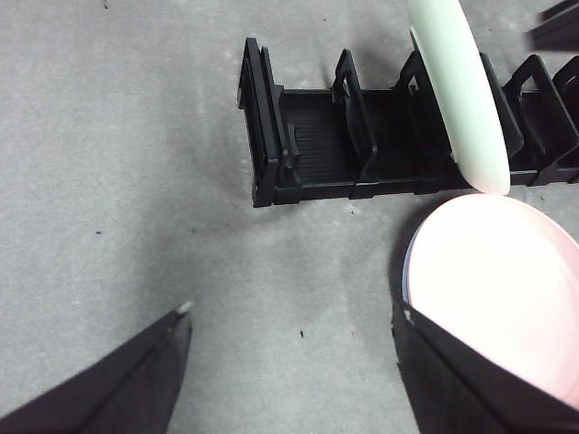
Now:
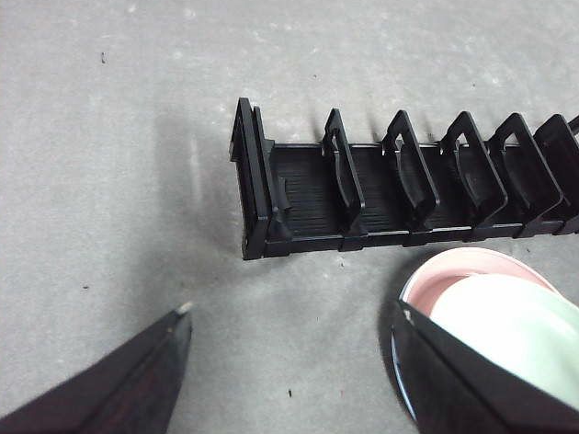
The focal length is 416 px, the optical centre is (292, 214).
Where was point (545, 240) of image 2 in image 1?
[560, 188]
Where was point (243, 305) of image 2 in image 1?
[254, 251]
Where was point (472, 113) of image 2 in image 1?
[489, 56]
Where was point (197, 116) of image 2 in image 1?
[203, 62]
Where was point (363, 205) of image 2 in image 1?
[375, 152]
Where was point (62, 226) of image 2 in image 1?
[73, 173]
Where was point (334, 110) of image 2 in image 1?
[345, 51]
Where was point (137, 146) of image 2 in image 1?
[143, 93]
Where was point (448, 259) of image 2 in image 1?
[459, 208]
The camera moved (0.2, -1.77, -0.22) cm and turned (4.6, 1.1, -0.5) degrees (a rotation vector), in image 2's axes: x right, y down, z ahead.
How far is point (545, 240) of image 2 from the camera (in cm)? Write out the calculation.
Same point in image 1: (560, 188)
Lens distortion: small
With the camera's turn undone = (560, 188) rotated by (-4.6, -1.1, 0.5) degrees = (548, 224)
Parallax in y = 224 − 240 = -16 px
Pixels from centre = 224 − 214 = 10 px
Depth = (focal length × move down − pixels from centre × move ahead) ÷ parallax = (416 × (-1.77) − 10 × (-0.22)) ÷ (-16) = (-736.32 − (-2.2)) ÷ (-16) = -734.12 ÷ (-16) = 45.9 cm
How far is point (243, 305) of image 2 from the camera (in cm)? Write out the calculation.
Same point in image 1: (254, 251)
Lens distortion: small
With the camera's turn undone = (254, 251) rotated by (-4.6, -1.1, 0.5) degrees = (245, 285)
Parallax in y = 285 − 305 = -20 px
Pixels from centre = 285 − 214 = 71 px
Depth = (focal length × move down − pixels from centre × move ahead) ÷ parallax = (416 × (-1.77) − 71 × (-0.22)) ÷ (-20) = (-736.32 − (-15.62)) ÷ (-20) = -720.7 ÷ (-20) = 36.0 cm
